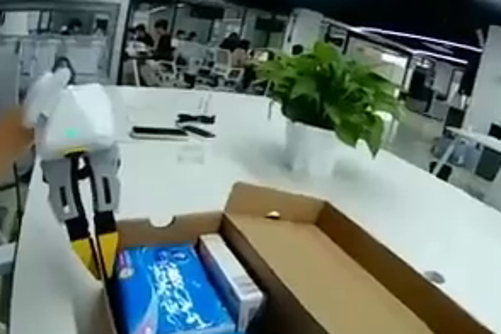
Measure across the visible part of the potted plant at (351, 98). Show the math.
Real size ~ 26.6 cm
Edge pixels: (288, 120), (393, 85)
Size in pixels = sqrt((393 - 288)**2 + (120 - 85)**2) = 111 px
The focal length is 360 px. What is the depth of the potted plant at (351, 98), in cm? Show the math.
Distance from the camera = focal length * real size / size in pixels = 360 * 26.6 / 111 = 86.3 cm
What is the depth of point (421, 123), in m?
5.092
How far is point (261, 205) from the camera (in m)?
0.455
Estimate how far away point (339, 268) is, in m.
0.417
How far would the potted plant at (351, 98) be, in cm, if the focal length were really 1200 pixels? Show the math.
Distance from the camera = focal length * real size / size in pixels = 1200 * 26.6 / 111 = 287.6 cm
